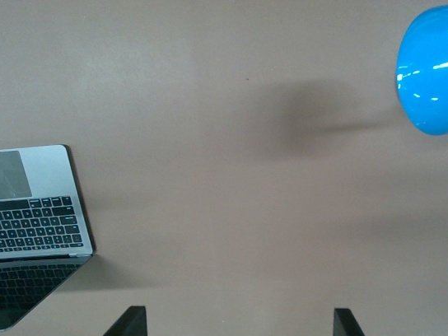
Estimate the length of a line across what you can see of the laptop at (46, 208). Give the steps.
Physical span ≈ 25.4 cm
Edges: (46, 146), (46, 296)
Apparent span = 296 - 146 = 150 px
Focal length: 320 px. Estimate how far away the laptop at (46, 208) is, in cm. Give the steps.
Distance = focal length · physical span / apparent span = 320 · 25.4 / 150 = 54.2 cm
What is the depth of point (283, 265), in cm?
60.5
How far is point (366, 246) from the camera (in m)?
0.588
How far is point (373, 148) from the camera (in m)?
0.538
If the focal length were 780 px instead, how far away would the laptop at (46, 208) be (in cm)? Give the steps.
Distance = focal length · physical span / apparent span = 780 · 25.4 / 150 = 132.1 cm
